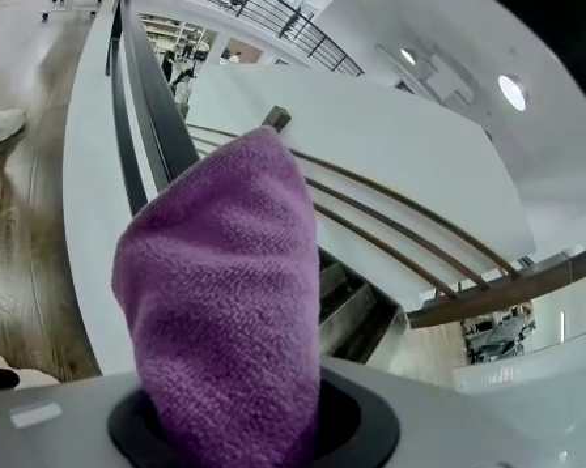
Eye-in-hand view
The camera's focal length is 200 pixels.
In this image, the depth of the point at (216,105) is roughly 2369mm.
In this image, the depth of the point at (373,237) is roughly 1416mm.
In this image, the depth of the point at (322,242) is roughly 1669mm.
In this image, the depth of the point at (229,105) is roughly 2201mm.
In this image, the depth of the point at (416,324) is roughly 1202mm.
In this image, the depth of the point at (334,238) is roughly 1602mm.
